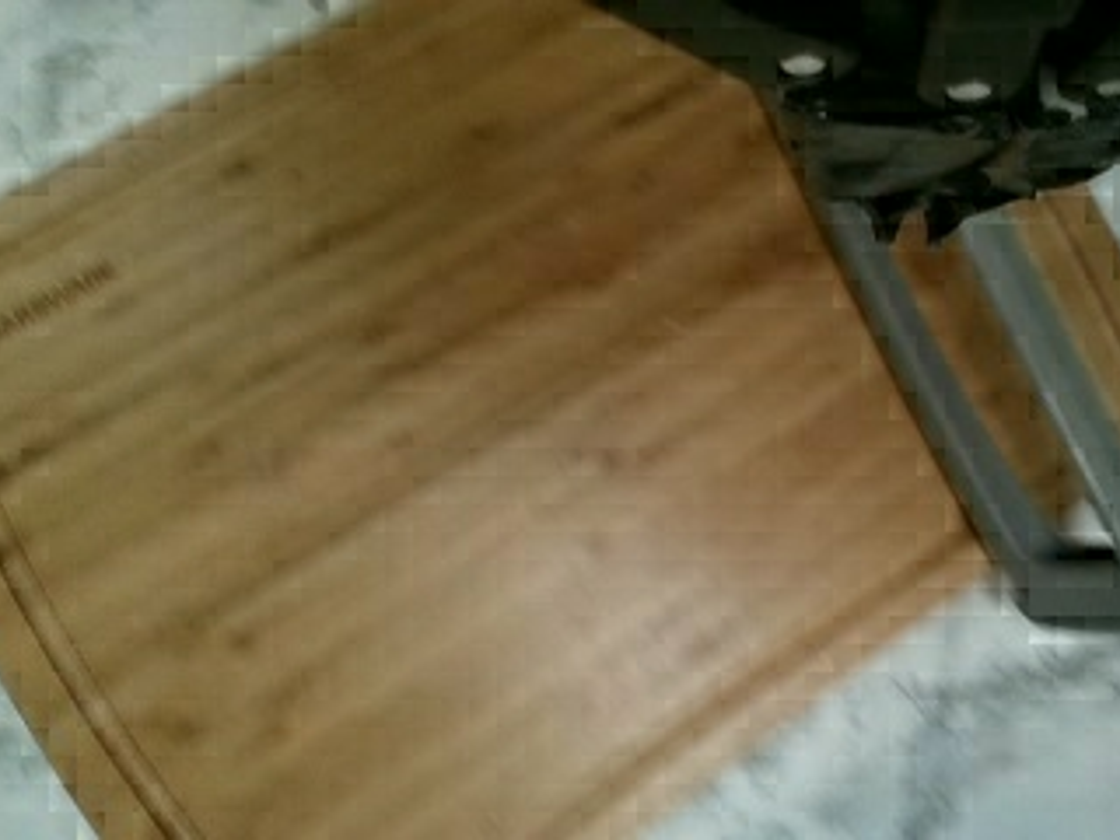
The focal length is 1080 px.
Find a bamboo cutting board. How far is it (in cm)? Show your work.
Position in the image: (463, 505)
Opposite edges: (4, 675), (821, 251)
Apparent size = √((821 - 4)² + (675 - 251)²) = 920 px
Real size ≈ 31.8 cm
Distance from the camera = focal length × real size / apparent size = 1080 × 31.8 / 920 = 37.3 cm
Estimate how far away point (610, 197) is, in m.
0.41
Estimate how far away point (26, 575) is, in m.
0.36
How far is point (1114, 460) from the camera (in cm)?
36.1
